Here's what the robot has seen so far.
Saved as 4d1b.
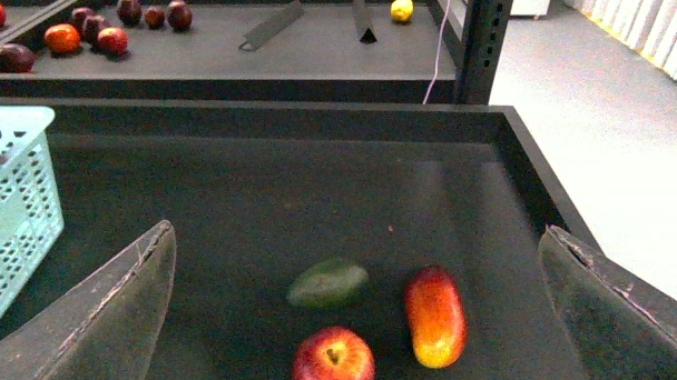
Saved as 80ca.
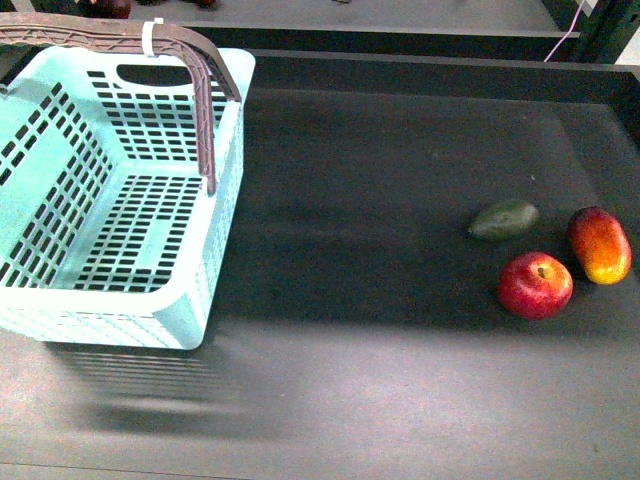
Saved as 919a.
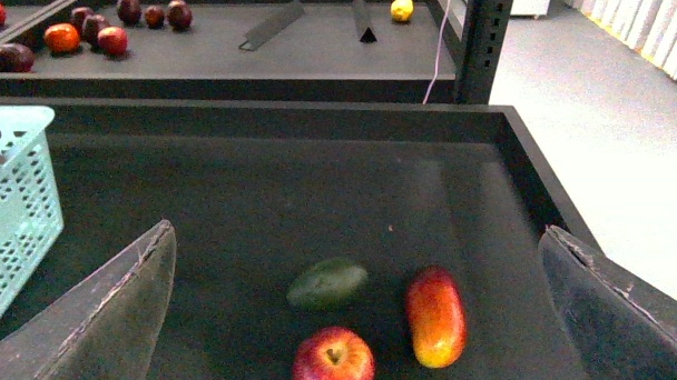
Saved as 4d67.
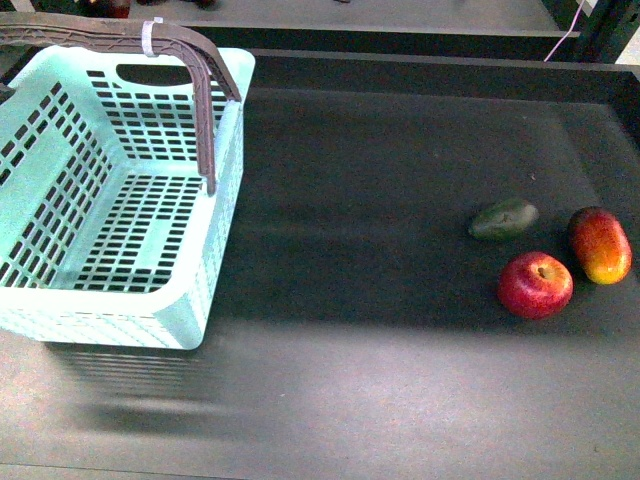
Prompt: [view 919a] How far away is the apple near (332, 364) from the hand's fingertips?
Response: 365 mm

